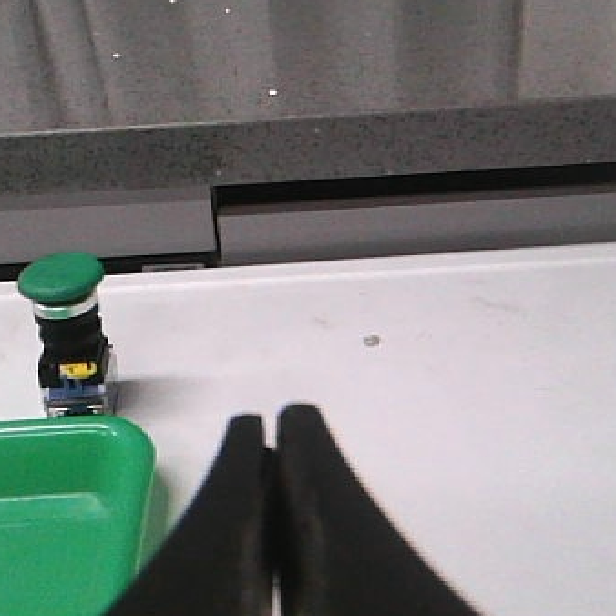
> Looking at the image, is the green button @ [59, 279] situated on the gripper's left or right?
The answer is left.
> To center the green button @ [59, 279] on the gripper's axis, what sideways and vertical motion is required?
Go 3.8 inches to the left and 3.5 inches down.
